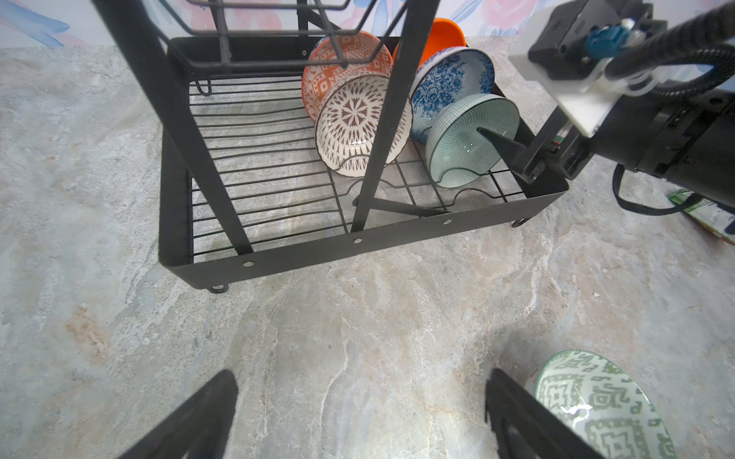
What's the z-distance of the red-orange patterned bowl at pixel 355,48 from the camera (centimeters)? About 29.1 centimeters.
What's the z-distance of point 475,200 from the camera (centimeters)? About 35.9 centimeters.
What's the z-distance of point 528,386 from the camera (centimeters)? About 22.6 centimeters.
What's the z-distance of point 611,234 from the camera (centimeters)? About 37.1 centimeters.
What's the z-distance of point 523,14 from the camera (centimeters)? About 56.3 centimeters.
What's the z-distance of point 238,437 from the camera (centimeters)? About 20.9 centimeters.
